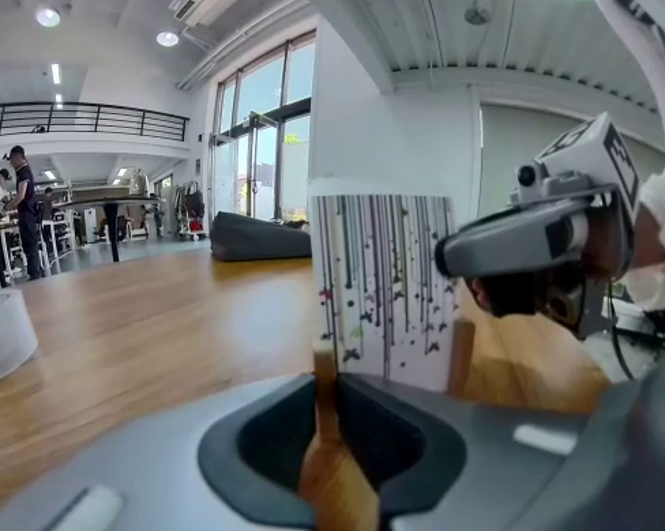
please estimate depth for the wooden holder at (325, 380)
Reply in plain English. In camera coordinates, the wooden holder at (325, 380) has a depth of 4.2 in.
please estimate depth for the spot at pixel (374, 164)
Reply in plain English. In camera coordinates, the spot at pixel (374, 164) has a depth of 100.9 in.
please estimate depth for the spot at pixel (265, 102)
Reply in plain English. In camera coordinates, the spot at pixel (265, 102) has a depth of 138.9 in.
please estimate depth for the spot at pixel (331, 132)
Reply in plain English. In camera coordinates, the spot at pixel (331, 132) has a depth of 107.1 in.
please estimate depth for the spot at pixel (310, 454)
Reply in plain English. In camera coordinates, the spot at pixel (310, 454) has a depth of 3.6 in.
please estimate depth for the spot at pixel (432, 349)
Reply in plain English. In camera coordinates, the spot at pixel (432, 349) has a depth of 4.7 in.
